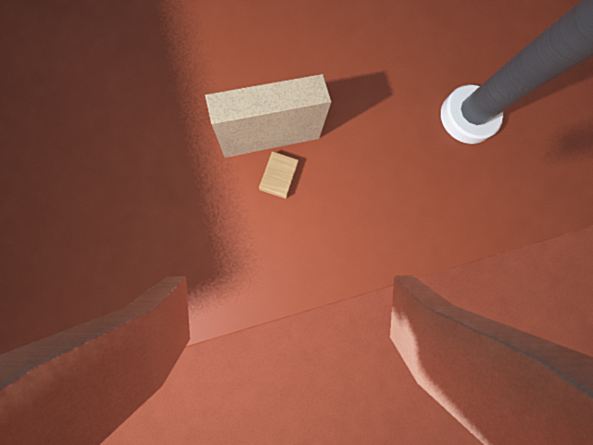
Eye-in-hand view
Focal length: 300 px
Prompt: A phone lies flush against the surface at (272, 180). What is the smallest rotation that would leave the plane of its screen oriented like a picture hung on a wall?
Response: about 90 degrees

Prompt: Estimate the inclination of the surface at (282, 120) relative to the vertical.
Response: about 0 degrees

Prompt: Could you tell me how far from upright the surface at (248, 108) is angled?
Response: about 90 degrees

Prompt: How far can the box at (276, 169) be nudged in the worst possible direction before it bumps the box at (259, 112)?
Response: about 1.0 cm

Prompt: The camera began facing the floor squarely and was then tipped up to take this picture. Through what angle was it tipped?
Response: about 12 degrees

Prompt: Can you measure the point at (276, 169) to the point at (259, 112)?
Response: about 9.3 cm

